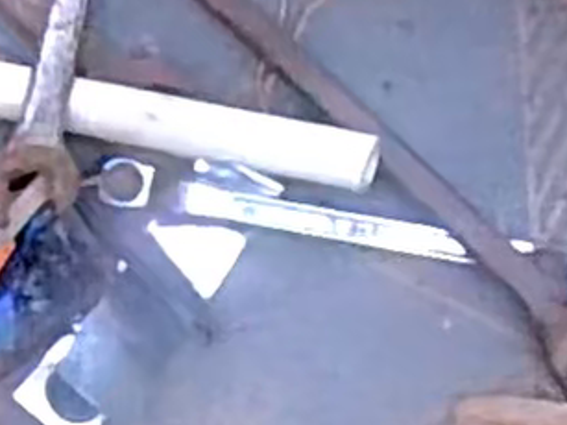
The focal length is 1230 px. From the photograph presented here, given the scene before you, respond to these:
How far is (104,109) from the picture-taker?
1.403ft

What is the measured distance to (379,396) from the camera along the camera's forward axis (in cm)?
45.6

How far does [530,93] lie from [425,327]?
95 millimetres

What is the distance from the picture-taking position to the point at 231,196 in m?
0.443

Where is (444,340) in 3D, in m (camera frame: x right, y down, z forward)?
(0.059, 0.047, 0.453)

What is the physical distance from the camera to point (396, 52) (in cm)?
45.3

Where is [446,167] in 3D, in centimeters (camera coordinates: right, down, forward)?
(6.0, -1.7, 45.5)

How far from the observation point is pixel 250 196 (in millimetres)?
443

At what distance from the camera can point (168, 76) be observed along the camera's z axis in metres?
0.445

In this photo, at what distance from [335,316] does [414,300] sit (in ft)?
0.098

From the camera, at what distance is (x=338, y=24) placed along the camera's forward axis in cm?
45.2

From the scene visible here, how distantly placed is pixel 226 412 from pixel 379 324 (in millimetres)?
65

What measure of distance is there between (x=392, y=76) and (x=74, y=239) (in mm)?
131

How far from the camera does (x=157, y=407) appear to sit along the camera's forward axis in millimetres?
454

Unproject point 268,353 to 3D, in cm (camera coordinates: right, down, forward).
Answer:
(-0.5, 5.2, 45.8)

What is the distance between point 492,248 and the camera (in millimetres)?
433

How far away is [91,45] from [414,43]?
0.390 feet
